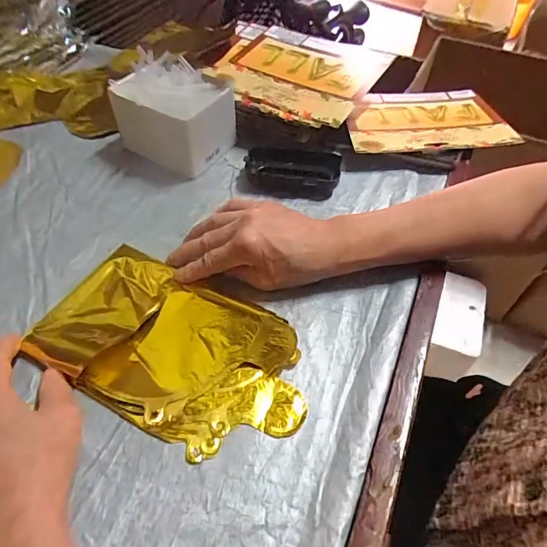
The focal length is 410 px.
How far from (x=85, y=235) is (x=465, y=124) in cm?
47.1

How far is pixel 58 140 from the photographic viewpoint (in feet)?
1.73

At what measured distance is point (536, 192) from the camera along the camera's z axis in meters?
0.35

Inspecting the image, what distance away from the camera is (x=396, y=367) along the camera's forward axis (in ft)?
1.09

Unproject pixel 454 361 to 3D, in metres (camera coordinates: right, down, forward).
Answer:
(0.426, 0.206, 0.985)

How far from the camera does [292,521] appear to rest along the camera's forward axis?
27.4 centimetres

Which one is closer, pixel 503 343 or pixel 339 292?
pixel 339 292

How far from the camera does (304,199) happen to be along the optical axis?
1.524ft

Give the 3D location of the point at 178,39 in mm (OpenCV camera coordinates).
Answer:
(-148, -363, 632)

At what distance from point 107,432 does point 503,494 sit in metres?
0.27

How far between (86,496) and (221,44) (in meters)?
0.53

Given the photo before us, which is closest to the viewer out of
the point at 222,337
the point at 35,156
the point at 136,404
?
the point at 136,404

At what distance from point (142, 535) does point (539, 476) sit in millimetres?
240

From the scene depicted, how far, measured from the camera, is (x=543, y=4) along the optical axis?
1.30 meters

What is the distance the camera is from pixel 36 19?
612 millimetres

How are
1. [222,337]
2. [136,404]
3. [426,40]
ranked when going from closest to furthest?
1. [136,404]
2. [222,337]
3. [426,40]

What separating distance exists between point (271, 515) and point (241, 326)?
0.14 metres

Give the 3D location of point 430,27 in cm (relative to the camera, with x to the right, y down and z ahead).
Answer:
(47.0, -73.6, 122.9)

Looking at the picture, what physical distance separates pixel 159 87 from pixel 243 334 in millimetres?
293

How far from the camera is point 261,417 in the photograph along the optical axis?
1.044ft

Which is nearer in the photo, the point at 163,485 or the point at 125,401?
the point at 163,485

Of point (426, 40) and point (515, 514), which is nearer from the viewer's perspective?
point (515, 514)

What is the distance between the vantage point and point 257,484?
0.29 metres
